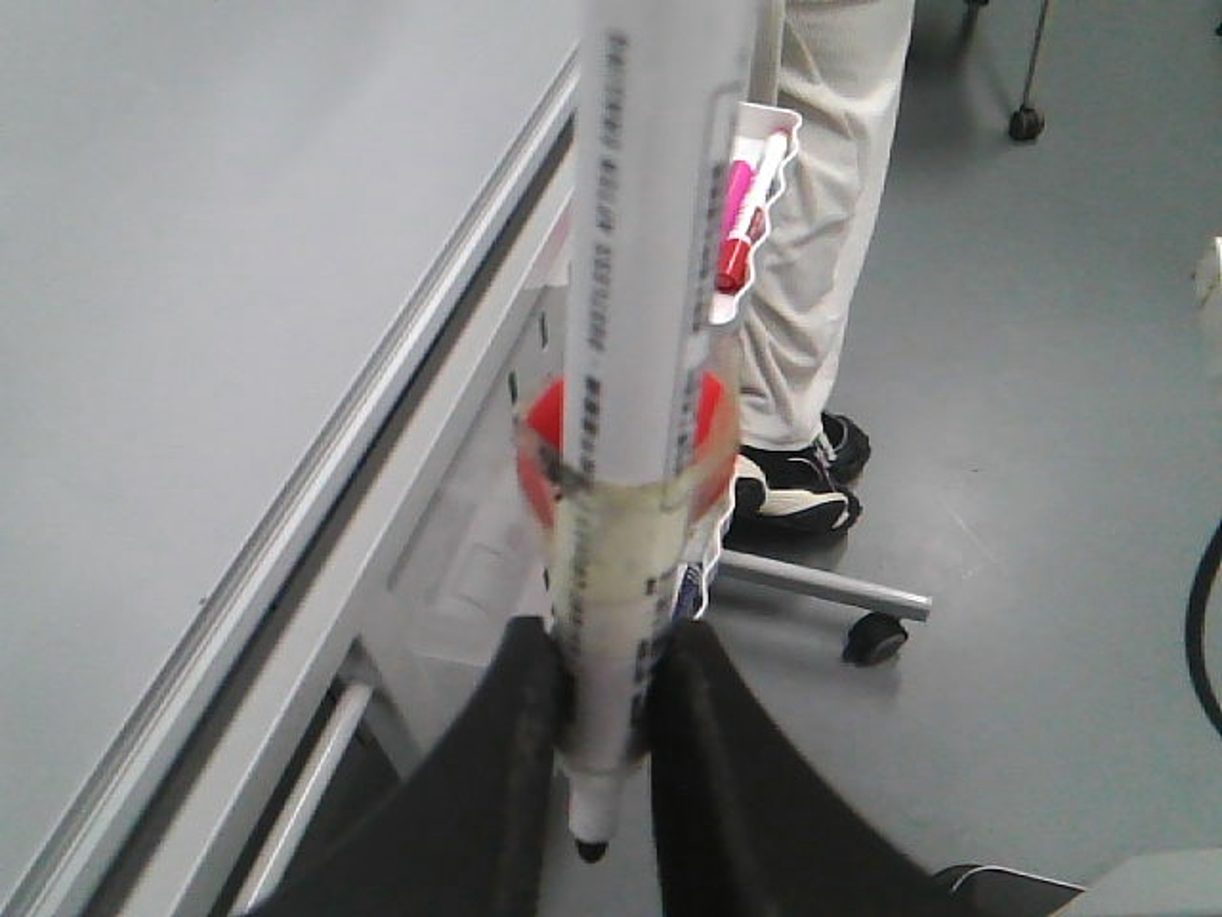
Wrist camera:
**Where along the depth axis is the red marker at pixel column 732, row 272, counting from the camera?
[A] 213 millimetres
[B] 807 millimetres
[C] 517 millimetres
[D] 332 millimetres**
[C] 517 millimetres

